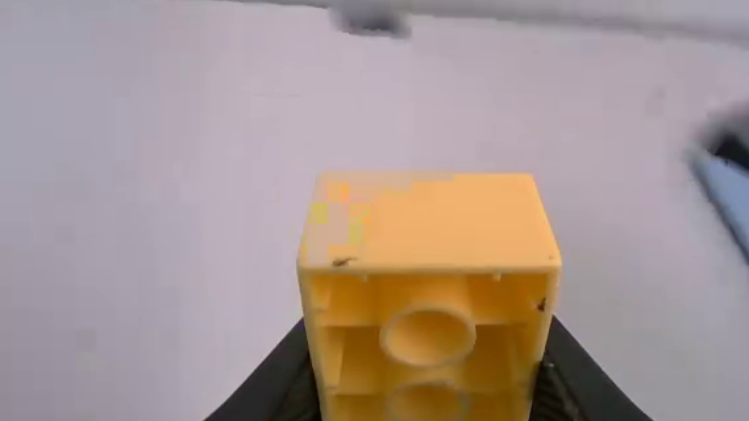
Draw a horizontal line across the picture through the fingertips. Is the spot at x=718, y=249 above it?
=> yes
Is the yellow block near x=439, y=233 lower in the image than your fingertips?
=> no
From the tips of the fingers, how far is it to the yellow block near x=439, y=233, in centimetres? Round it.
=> roughly 3 centimetres
